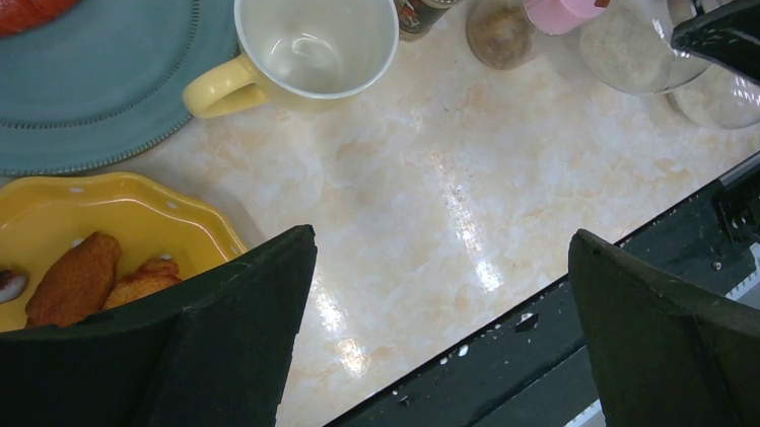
[request] If the camera had to face the teal plate located at 91,72 squarely, which way would it rotate, left or right?
[reply] left
[request] Which way, right or left, should the robot turn its wrist to bring the teal plate located at 91,72 to the middle of the picture?
[reply] left
